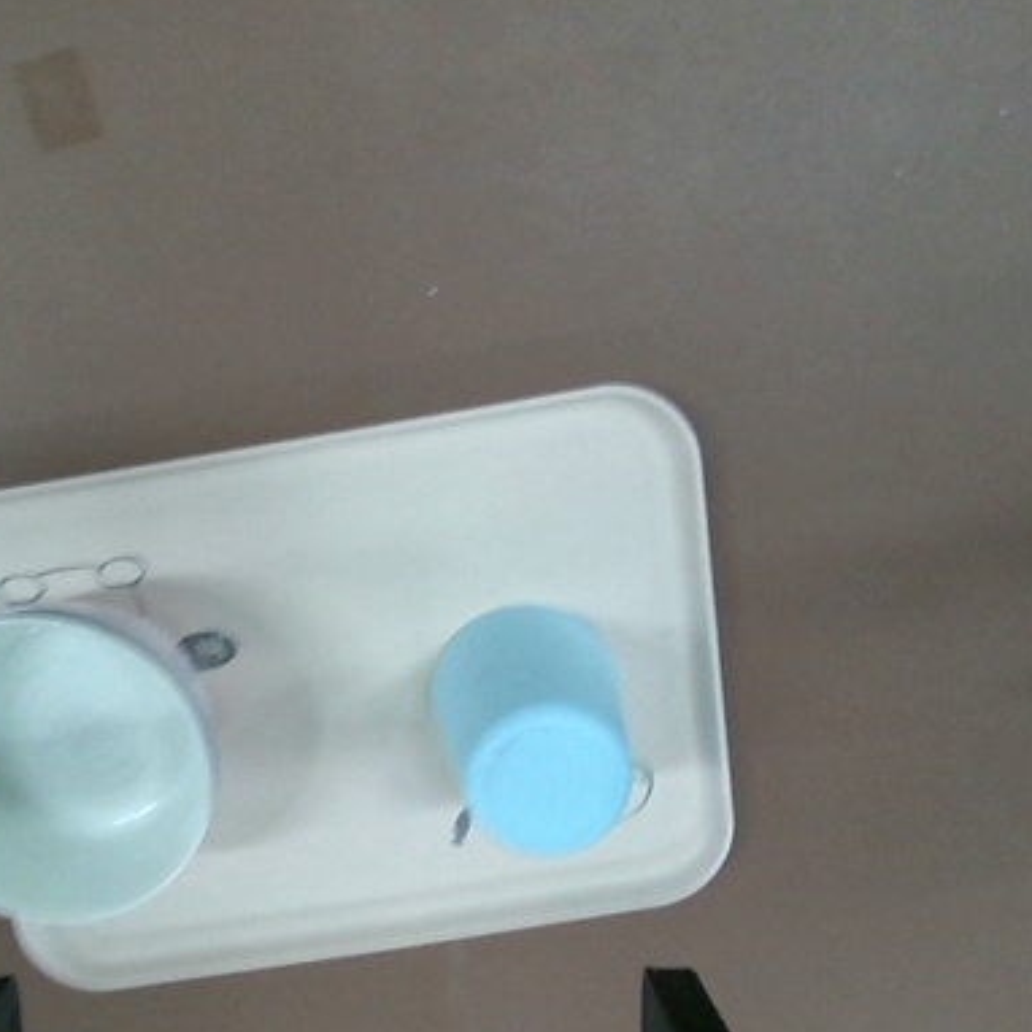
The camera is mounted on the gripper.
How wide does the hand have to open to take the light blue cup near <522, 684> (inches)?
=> about 2.3 in
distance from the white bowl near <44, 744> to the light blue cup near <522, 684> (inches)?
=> about 7.5 in
